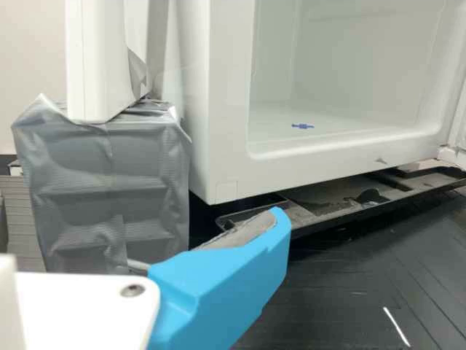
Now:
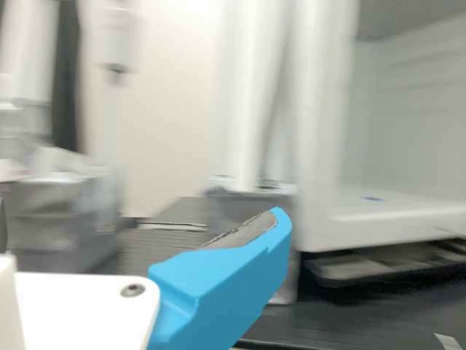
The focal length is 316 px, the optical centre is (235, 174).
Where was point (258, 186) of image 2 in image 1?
[128, 111]
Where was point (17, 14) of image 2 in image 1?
out of view
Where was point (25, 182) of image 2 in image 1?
out of view
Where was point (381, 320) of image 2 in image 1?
[307, 290]
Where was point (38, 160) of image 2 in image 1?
out of view
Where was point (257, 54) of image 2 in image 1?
out of view
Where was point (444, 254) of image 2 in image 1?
[380, 190]
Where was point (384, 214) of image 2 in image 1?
[314, 145]
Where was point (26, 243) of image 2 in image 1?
out of view
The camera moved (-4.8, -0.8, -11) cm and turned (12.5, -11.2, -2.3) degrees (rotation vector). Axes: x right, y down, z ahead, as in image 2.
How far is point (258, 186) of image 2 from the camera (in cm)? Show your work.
Match in image 1: (128, 111)
Lens distortion: small
Without the rotation = (128, 111) rotated by (-12.5, 11.2, 2.3) degrees = (196, 179)
Shift in x = 196 - 258 = -62 px
Pixels from centre = 196 - 235 = -39 px
Depth = (focal length * move right - pixels from centre * move ahead) / shift = (316 * (-4.8) - (-39) * (-11)) / (-62) = (-1516.8 - 429) / (-62) = -1945.8 / (-62) = 31.4 cm
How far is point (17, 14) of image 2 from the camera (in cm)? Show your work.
Match in image 1: out of view, so can't triangulate
Estimated depth ~ 38.2 cm
